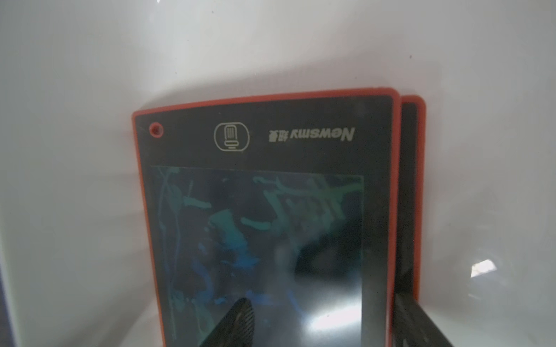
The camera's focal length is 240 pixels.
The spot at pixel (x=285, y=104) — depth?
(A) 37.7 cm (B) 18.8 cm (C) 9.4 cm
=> C
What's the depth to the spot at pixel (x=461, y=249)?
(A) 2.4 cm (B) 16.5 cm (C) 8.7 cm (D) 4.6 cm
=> C
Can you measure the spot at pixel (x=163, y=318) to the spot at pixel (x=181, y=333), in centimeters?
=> 1.5 cm.
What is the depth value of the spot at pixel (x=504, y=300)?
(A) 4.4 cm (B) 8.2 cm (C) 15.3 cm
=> B
